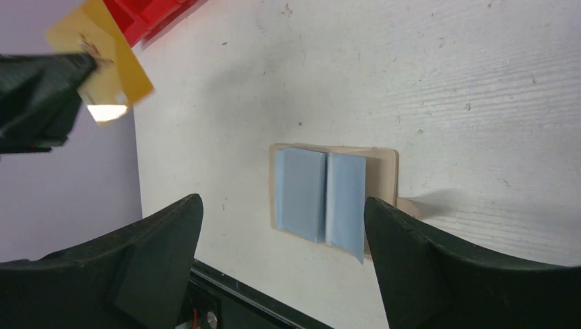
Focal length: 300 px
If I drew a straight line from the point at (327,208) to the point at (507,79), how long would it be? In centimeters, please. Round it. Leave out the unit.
18
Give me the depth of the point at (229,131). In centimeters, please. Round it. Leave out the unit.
43
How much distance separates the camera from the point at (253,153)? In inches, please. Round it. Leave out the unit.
16
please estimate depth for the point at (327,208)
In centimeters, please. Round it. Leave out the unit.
30
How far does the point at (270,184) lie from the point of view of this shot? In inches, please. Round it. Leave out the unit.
15
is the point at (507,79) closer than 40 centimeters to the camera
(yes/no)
yes
